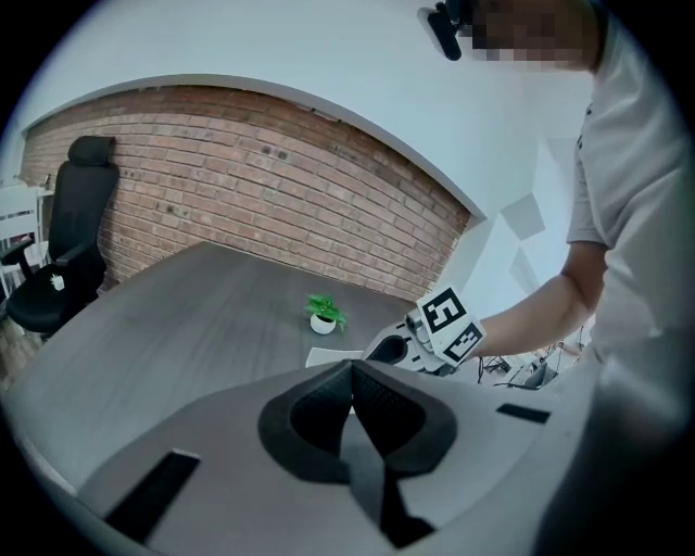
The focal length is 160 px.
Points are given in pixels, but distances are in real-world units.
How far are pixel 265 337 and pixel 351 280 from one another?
0.579 meters

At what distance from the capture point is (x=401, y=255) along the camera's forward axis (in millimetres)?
857

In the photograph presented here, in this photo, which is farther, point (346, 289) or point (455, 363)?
point (346, 289)

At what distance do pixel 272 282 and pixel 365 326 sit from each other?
0.344 meters

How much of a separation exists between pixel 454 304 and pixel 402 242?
2.304 ft

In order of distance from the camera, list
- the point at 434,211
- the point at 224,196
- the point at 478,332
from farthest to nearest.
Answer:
the point at 434,211, the point at 224,196, the point at 478,332

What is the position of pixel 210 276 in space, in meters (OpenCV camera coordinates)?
(-0.406, -0.008, 0.399)

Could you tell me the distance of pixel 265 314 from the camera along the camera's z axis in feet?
1.228

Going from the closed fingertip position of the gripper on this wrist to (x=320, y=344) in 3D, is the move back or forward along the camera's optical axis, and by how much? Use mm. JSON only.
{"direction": "forward", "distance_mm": 251}

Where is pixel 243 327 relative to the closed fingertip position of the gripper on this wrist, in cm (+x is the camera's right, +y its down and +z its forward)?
(-22.9, 4.9, 19.6)

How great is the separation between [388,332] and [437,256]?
2.748 feet

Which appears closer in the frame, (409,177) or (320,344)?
(320,344)

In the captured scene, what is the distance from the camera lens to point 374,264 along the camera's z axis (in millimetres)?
840

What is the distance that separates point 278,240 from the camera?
2.247 feet

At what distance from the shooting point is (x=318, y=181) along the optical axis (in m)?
0.628

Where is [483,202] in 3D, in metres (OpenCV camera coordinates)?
(0.734, -0.417, 0.691)

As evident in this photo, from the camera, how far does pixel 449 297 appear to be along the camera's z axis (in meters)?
0.192

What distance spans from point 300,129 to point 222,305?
2.337 feet

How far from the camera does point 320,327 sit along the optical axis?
1.236ft

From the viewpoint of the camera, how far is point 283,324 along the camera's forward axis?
14.65 inches

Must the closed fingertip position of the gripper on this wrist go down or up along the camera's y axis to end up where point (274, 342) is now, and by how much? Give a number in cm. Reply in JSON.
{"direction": "down", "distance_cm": 7.7}

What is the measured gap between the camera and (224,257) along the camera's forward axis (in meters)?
0.536

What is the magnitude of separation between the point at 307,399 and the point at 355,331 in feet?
1.365

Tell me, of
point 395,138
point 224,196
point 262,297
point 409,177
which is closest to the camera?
point 262,297

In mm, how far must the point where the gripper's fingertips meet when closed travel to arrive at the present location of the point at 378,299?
700

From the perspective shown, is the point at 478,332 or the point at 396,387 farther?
the point at 478,332

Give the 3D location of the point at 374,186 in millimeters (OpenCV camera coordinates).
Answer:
(118, -425, 685)
